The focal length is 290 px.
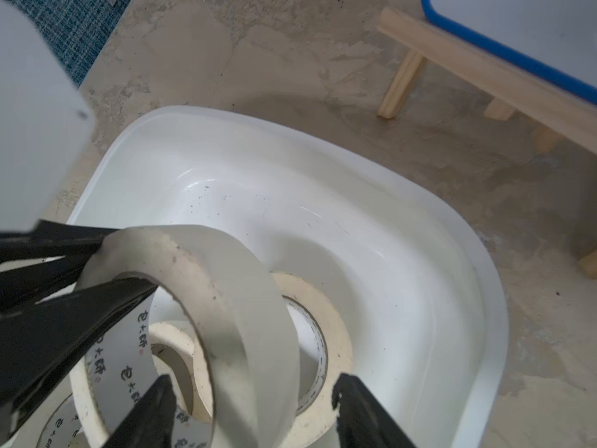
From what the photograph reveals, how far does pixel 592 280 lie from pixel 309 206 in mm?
205

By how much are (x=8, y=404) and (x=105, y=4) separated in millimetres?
633

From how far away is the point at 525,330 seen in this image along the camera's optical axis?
23.0cm

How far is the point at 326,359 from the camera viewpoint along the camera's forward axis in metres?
0.22

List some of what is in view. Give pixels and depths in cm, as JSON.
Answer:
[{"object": "wooden stand", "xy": [475, 75], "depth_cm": 19.6}]

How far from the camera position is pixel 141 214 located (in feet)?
1.00

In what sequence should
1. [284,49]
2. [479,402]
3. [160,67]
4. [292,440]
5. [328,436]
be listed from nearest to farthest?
1. [479,402]
2. [292,440]
3. [328,436]
4. [284,49]
5. [160,67]

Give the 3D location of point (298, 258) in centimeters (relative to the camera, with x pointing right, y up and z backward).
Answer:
(-0.2, -3.1, -28.0)

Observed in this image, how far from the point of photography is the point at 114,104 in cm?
40.7

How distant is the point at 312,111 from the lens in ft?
1.04

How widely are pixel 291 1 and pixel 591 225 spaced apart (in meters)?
0.35

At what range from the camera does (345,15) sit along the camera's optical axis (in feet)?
1.10

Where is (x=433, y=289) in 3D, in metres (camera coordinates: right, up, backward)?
(0.102, -0.047, -0.241)

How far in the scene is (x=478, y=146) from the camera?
26.7cm

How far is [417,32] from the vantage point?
209mm

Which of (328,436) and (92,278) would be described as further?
(328,436)

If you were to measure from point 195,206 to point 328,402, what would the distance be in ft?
0.74

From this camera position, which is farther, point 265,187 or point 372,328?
point 265,187
